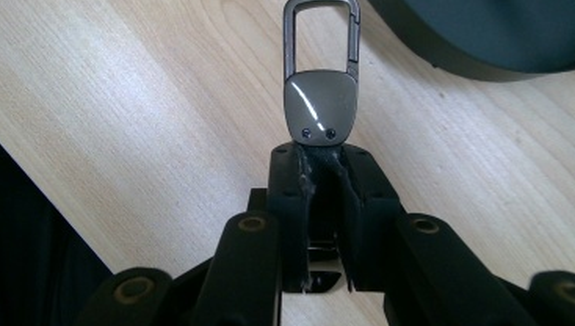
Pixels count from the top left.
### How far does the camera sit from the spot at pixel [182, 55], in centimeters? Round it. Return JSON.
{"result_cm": 18}

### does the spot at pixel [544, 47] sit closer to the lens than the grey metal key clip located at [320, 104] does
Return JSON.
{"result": false}

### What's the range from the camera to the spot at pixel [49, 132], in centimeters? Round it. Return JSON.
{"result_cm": 18}

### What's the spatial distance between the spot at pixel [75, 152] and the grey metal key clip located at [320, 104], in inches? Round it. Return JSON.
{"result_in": 6}

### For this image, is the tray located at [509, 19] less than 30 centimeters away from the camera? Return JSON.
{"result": true}

